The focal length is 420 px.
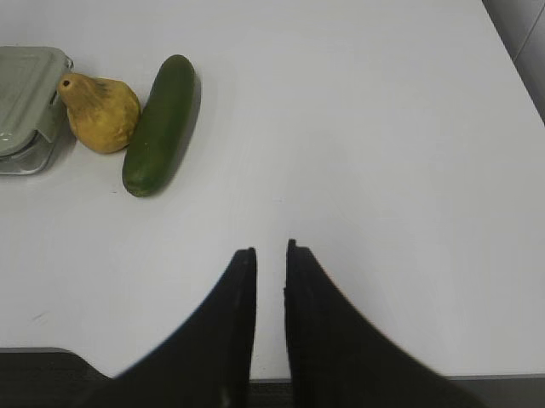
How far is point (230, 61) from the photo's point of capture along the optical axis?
1.634 ft

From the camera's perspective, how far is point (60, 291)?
0.342 m

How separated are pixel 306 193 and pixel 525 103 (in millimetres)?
261

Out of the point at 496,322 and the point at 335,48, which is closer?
the point at 496,322

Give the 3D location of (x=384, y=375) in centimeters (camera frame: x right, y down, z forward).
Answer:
(1.7, 2.8, 6.4)

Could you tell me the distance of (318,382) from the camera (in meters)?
0.068

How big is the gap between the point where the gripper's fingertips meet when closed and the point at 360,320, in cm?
4.3

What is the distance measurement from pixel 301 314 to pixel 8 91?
16.23 inches

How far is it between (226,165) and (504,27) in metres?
0.421

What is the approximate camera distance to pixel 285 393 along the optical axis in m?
0.294

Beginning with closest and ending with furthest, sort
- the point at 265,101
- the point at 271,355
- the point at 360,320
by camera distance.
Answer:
the point at 360,320
the point at 271,355
the point at 265,101

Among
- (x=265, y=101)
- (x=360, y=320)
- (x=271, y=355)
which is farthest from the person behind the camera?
(x=265, y=101)

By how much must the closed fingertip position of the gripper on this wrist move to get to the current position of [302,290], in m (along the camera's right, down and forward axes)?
(0.007, -0.003, -0.028)

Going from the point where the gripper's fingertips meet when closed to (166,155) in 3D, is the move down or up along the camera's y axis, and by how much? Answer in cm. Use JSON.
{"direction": "up", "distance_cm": 5.6}

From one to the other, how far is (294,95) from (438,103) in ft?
0.505

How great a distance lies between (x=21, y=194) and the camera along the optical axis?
1.307 feet

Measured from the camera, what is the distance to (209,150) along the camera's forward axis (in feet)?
1.384

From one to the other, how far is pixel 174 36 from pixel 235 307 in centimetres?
50.5

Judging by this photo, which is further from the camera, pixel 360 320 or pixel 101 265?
pixel 101 265

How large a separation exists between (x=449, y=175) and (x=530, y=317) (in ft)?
0.449

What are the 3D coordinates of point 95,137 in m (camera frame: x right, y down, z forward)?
(-0.165, -0.048, 0.388)

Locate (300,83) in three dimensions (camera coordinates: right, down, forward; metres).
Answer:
(0.029, -0.119, 0.473)

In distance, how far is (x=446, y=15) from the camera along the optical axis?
537mm

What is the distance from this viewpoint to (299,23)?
537mm

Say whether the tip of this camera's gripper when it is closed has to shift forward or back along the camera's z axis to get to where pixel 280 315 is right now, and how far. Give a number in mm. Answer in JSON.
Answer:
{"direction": "forward", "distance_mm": 203}

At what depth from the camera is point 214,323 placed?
0.080m
